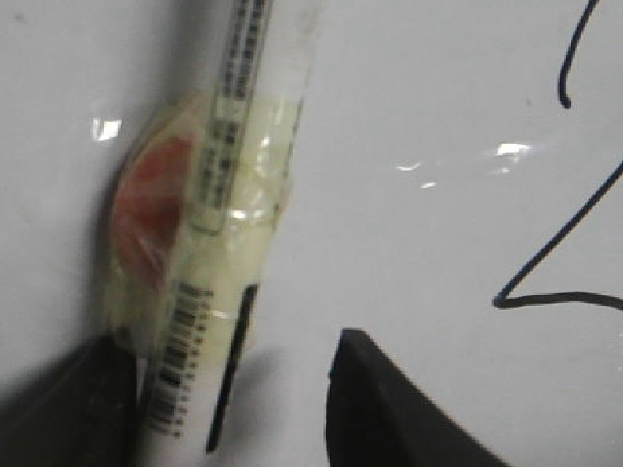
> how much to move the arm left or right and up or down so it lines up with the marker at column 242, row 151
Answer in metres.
0.001 m right; 0.042 m up.
